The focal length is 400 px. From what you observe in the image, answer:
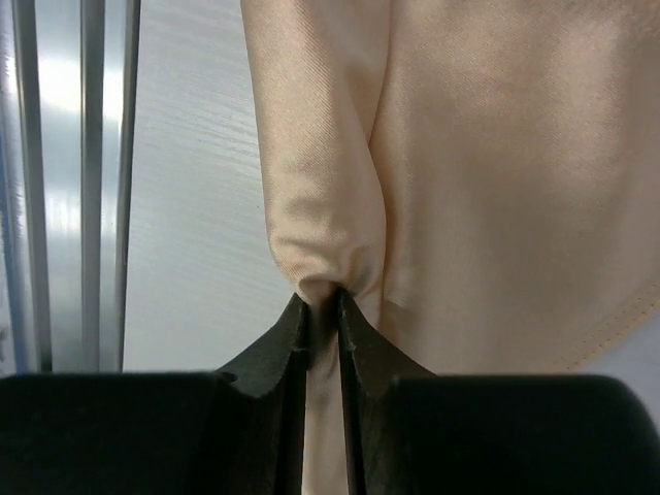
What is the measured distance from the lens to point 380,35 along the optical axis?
11.5 cm

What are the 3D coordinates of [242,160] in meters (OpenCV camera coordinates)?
(-0.031, -0.032, 0.147)

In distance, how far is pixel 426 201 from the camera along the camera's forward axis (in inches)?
5.17

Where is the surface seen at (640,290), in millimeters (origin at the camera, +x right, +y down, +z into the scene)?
(97, 13, 124)

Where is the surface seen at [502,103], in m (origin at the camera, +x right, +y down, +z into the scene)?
(0.051, -0.042, 0.116)

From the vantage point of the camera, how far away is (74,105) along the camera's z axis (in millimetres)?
157

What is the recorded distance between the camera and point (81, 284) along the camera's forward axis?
19.0 centimetres

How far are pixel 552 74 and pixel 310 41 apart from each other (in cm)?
6.8

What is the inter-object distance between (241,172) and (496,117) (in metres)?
0.088

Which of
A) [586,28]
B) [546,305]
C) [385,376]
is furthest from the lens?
[546,305]

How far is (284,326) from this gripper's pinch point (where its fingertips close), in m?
0.036

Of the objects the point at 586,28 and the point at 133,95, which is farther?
the point at 133,95

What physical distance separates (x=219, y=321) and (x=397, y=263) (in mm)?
84

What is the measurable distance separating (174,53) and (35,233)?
4.45 inches

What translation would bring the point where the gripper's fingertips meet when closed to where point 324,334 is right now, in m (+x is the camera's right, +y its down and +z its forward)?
(0.001, 0.008, -0.014)

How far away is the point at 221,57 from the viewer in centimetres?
13.6

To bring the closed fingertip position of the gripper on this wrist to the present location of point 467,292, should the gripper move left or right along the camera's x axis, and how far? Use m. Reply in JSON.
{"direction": "right", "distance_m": 0.050}

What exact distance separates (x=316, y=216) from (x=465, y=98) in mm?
56

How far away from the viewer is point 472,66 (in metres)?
0.115

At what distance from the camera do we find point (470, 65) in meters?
0.115

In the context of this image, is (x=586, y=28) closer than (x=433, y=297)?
Yes

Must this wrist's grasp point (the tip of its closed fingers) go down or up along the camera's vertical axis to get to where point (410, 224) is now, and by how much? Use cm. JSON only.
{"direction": "up", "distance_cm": 2.9}

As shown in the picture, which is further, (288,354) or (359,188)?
(359,188)

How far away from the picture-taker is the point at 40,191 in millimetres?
176

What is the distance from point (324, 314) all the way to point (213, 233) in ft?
0.193

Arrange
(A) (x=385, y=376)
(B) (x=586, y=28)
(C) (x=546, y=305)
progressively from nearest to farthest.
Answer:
(A) (x=385, y=376) < (B) (x=586, y=28) < (C) (x=546, y=305)

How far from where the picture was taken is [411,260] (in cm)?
13.9
